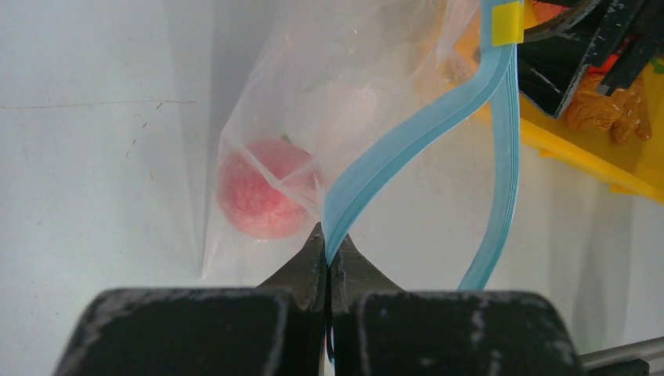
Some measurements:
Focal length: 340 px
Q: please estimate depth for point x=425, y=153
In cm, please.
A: Around 34.2 cm
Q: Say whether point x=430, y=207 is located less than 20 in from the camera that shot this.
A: Yes
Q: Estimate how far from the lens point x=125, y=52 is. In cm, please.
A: Around 25.5 cm
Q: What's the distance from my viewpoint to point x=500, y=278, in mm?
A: Around 389 mm
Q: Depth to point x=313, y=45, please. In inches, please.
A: Around 11.7 in
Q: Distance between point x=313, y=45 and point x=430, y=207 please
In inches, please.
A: Around 7.7 in
